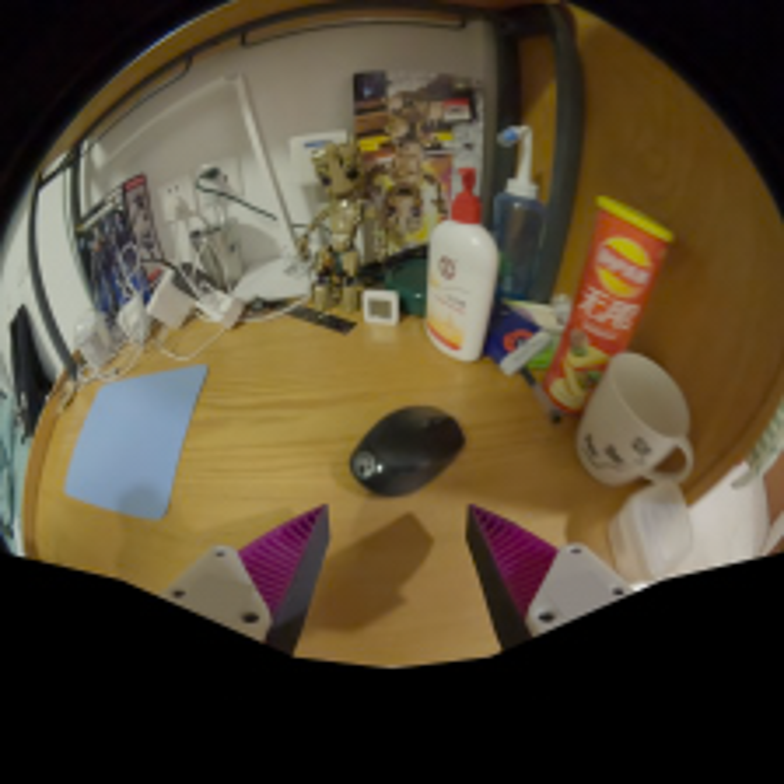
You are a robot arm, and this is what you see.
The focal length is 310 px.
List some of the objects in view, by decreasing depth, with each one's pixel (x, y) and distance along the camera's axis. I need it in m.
1. white power adapter: [218, 306], 0.380 m
2. white power adapter: [169, 302], 0.379 m
3. small white digital clock: [379, 306], 0.370 m
4. gold robot figurine: [341, 166], 0.311 m
5. blue spray bottle: [519, 215], 0.309 m
6. black pen: [551, 411], 0.280 m
7. white pump bottle: [463, 257], 0.246 m
8. black computer mouse: [407, 449], 0.225 m
9. white mug: [645, 376], 0.208 m
10. orange chip canister: [628, 253], 0.151 m

